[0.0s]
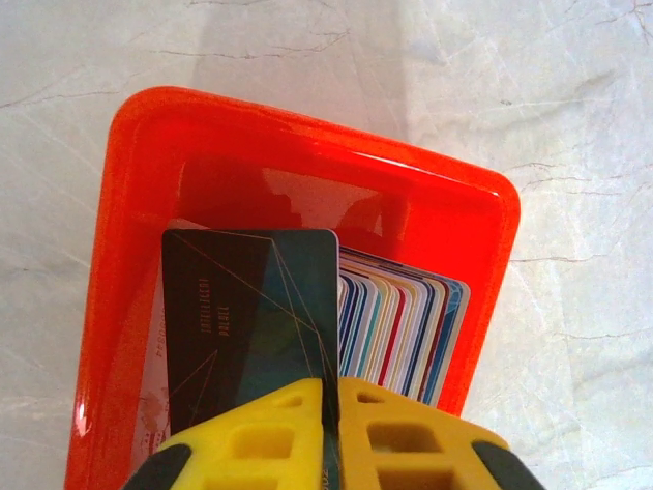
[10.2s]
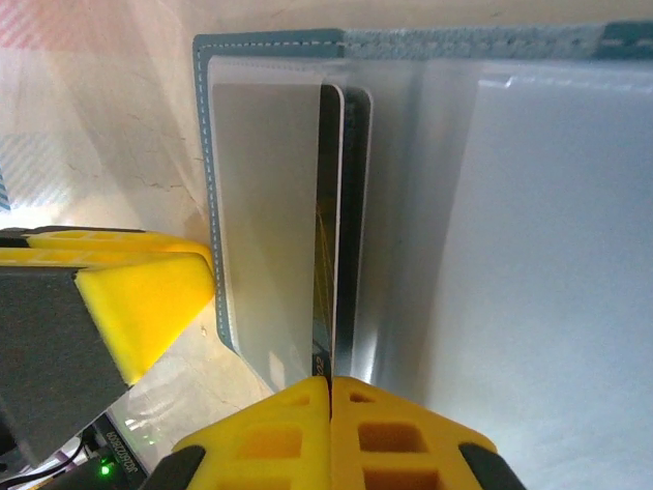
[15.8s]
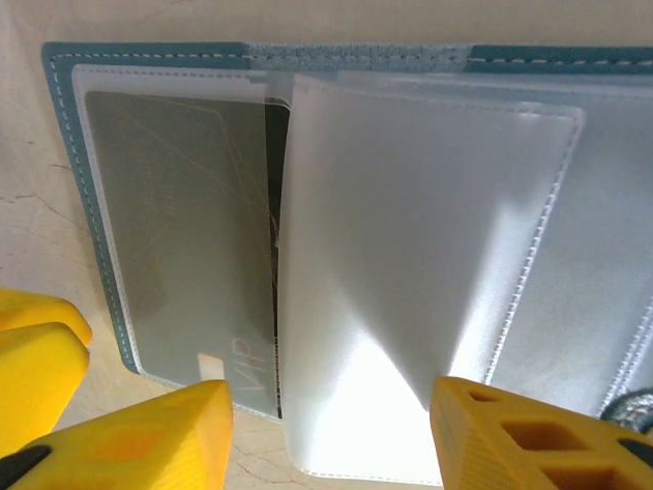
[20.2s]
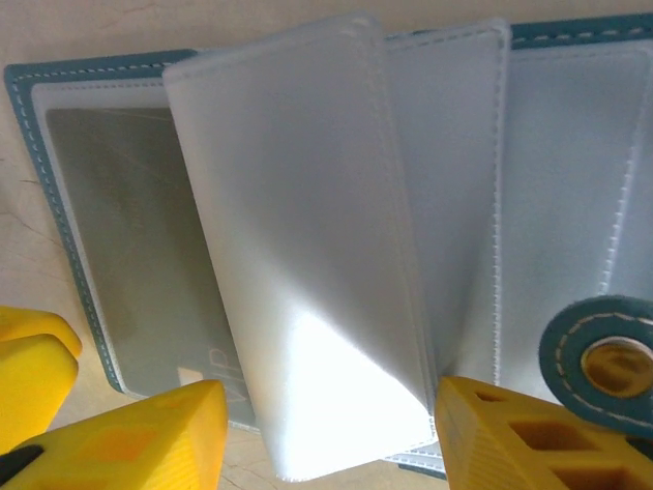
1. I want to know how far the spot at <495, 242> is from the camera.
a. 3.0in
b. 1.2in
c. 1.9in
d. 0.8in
a
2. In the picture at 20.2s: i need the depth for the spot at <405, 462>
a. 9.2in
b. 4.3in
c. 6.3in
b
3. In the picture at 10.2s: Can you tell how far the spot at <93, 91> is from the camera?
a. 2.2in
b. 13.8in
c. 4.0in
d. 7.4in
d
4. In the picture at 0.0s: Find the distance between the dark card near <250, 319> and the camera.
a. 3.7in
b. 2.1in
a
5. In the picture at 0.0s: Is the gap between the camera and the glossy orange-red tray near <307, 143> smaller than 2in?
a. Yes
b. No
b
